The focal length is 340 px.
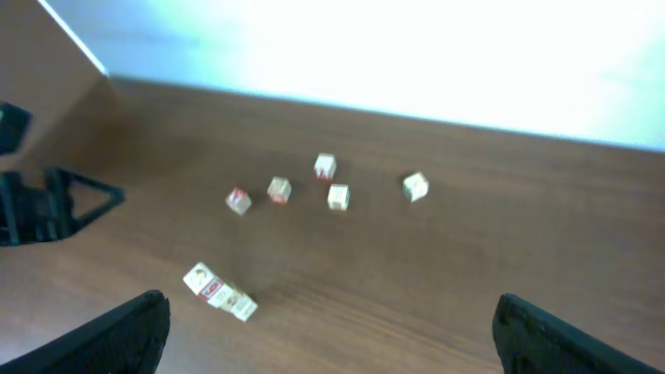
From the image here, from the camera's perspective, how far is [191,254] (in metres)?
0.593

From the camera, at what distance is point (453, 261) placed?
0.517 m

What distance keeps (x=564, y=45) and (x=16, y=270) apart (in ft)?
3.317

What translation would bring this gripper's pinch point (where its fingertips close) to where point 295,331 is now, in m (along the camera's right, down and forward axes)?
(-0.050, 0.179, 0.398)

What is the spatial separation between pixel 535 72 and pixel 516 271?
31.5cm

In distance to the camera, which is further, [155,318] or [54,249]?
[54,249]

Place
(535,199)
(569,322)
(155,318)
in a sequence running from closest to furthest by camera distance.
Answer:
1. (155,318)
2. (569,322)
3. (535,199)

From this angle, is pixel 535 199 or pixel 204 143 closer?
pixel 535 199

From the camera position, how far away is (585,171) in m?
0.569

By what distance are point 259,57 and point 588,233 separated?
68.4 centimetres

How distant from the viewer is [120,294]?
56.9 centimetres

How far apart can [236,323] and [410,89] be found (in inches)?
20.35

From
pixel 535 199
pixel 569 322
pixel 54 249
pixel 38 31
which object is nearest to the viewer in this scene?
pixel 569 322

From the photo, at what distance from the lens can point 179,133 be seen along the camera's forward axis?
78.1 centimetres

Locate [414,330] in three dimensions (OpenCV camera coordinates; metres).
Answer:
(0.118, 0.203, 0.470)

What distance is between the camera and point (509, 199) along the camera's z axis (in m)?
0.561

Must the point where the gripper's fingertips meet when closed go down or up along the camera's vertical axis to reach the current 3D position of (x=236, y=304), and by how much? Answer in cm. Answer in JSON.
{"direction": "down", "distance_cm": 13.4}

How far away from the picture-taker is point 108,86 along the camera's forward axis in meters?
0.941

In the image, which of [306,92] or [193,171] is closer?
[193,171]

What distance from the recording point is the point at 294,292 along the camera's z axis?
52.7 cm

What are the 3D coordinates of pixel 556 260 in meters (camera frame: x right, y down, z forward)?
(0.336, 0.110, 0.495)

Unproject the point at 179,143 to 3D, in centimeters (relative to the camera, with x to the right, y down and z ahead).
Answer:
(-34.1, -9.6, 76.2)

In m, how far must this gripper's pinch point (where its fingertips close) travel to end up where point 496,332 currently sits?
0.048

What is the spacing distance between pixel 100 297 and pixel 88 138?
0.443 m

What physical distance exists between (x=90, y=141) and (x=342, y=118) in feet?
2.022

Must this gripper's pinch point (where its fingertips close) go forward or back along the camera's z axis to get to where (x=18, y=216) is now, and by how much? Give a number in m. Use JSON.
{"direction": "forward", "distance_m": 0.191}

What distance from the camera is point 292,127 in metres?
0.736
